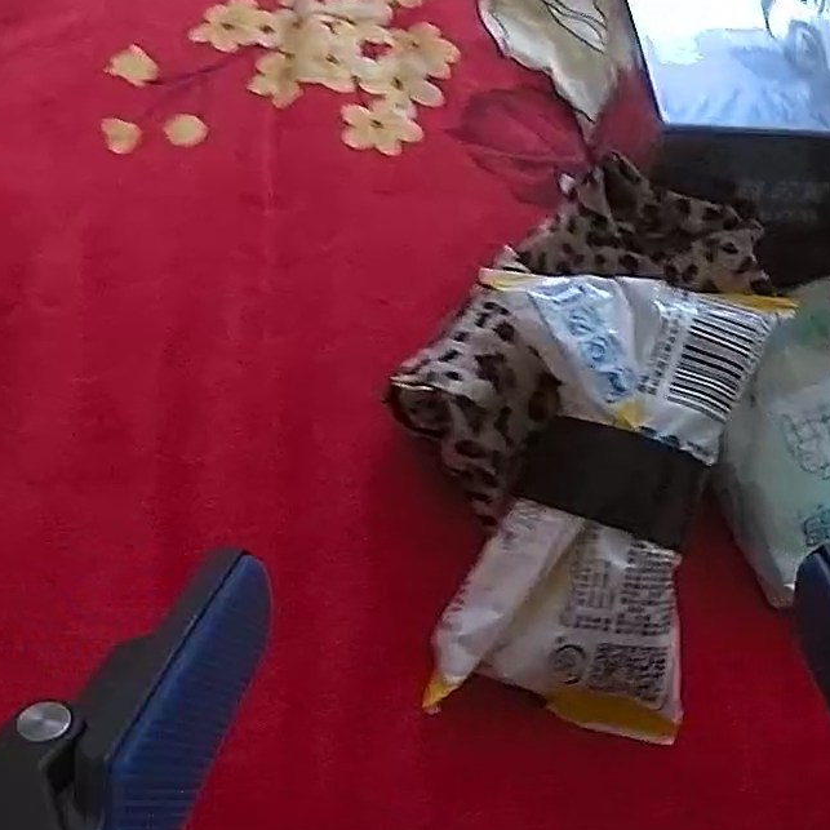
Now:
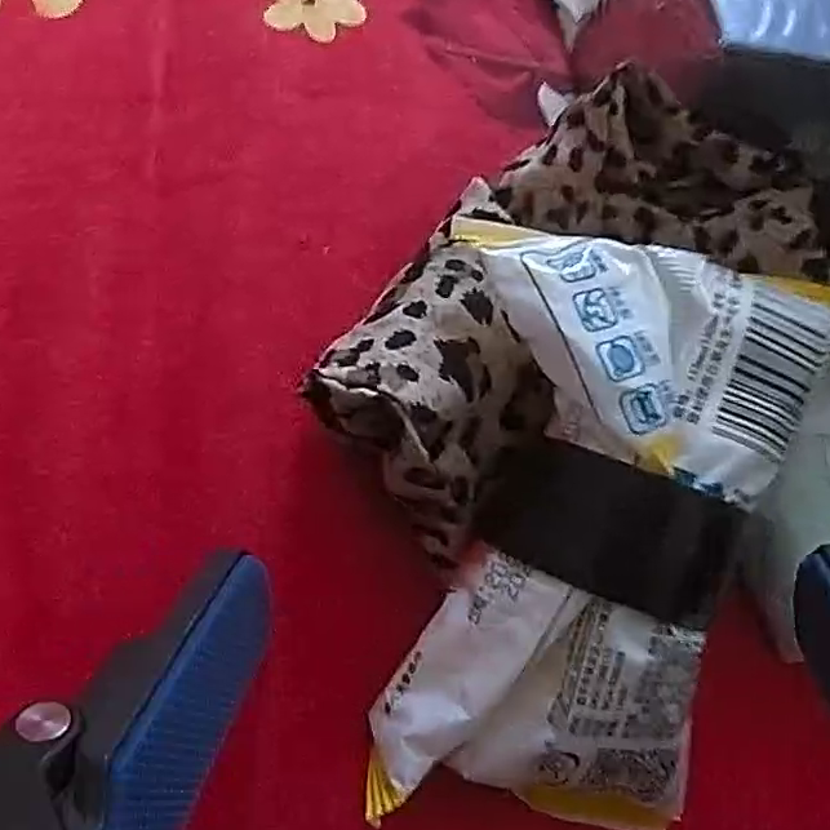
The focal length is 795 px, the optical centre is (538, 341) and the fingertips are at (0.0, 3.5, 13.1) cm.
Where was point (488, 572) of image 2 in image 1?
[514, 514]
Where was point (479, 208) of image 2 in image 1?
[506, 265]
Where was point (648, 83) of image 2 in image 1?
[619, 163]
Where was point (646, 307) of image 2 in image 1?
[615, 317]
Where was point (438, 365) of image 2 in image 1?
[476, 371]
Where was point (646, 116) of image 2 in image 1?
[622, 187]
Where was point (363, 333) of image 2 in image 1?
[425, 355]
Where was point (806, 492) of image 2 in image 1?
[768, 458]
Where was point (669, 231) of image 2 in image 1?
[646, 269]
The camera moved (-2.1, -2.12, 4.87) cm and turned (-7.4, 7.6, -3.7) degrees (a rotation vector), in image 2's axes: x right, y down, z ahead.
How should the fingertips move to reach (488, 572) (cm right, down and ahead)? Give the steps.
In image 1: (514, 514)
Lens distortion: small
Without the rotation = (514, 514) rotated by (7.4, -7.6, 3.7) degrees = (401, 405)
Disparity in y = 405 - 572 = -167 px
Pixels from centre = 405 - 341 = 64 px
Depth = (focal length * move down - pixels from centre * move ahead) / disparity = (795 * (-2.12) - 64 * 4.87) / (-167) = (-1685.4 - 311.68) / (-167) = -1997.08 / (-167) = 12.0 cm
Right of the camera = (x - centre x) * depth / focal length = (488 - 538) * 12.0 / 795 = -0.8 cm
Down from the camera = (y - centre y) * depth / focal length = (572 - 341) * 12.0 / 795 = 3.5 cm
From the fingertips = (right, down, depth) - fingertips = (-0.8, 3.5, 12.0) - (0.0, 3.5, 13.1) = (-0.8, 0.0, -1.1) cm
If I closed now, would that point be between the fingertips? yes
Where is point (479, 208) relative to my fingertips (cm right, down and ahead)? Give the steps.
In image 1: (506, 265)
Lens distortion: small
Without the rotation = (506, 265) rotated by (7.4, -7.6, 3.7) degrees = (406, 152)
Disparity in x = 406 - 479 = -73 px
Pixels from centre = 406 - 538 = -132 px
Depth = (focal length * move right - pixels from centre * move ahead) / disparity = (795 * (-2.1) - (-132) * 4.87) / (-73) = (-1669.5 - (-642.84)) / (-73) = -1026.66 / (-73) = 14.1 cm
Right of the camera = (x - centre x) * depth / focal length = (479 - 538) * 14.1 / 795 = -1.0 cm
Down from the camera = (y - centre y) * depth / focal length = (208 - 341) * 14.1 / 795 = -2.4 cm
From the fingertips = (right, down, depth) - fingertips = (-1.0, -2.4, 14.1) - (0.0, 3.5, 13.1) = (-1.0, -5.9, 1.0) cm
If I closed now, would that point be between the fingertips? no
